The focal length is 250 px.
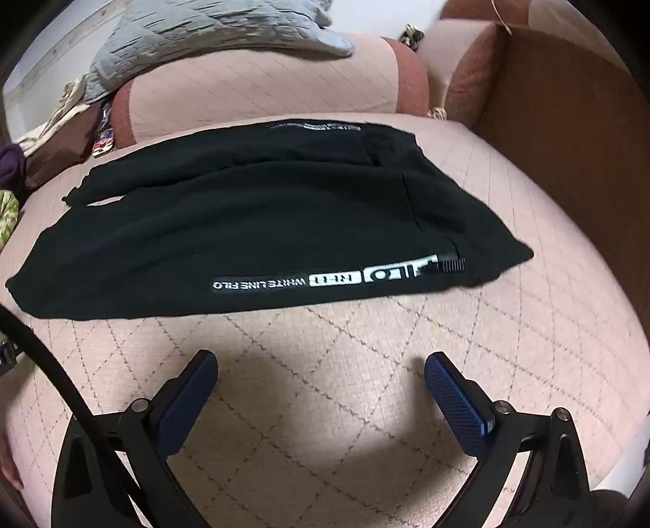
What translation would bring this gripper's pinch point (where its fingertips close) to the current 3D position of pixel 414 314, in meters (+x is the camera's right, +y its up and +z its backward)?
(0.053, 0.016, -0.007)

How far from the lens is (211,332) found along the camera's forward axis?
128 millimetres

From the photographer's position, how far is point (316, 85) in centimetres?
40.0

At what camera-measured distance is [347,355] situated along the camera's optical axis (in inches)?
4.79

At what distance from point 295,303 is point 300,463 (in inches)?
3.33

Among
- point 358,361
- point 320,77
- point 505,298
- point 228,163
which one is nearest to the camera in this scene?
point 358,361

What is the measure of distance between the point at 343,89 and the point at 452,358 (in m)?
0.530

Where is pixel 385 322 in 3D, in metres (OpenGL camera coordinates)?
(0.036, -0.024, -0.134)

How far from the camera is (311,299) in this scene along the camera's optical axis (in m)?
0.140

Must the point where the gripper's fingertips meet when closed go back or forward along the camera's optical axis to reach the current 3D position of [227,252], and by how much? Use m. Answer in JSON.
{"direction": "forward", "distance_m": 0.021}

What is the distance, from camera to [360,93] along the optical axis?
418mm

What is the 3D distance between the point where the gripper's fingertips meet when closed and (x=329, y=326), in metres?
0.012

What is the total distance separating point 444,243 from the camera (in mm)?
146

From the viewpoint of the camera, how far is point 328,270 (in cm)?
14.4

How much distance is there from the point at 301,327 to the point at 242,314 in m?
0.035

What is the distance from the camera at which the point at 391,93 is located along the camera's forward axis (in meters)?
0.421

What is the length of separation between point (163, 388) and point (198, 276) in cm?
8.2

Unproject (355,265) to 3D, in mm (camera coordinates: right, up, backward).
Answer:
(20, 8, -145)

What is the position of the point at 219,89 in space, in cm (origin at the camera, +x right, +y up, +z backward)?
(-21.1, 39.4, -37.5)

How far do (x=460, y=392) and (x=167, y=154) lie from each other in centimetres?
34.9

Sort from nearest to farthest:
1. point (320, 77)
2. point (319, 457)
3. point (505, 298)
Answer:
point (319, 457), point (505, 298), point (320, 77)

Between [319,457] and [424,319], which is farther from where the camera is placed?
[424,319]

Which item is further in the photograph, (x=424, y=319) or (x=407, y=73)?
(x=407, y=73)

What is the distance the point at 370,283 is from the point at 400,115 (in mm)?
475

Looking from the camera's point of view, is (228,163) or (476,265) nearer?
(476,265)

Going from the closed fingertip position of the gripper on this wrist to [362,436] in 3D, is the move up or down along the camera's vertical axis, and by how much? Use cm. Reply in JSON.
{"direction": "down", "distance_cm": 3.4}

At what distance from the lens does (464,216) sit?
0.534 feet
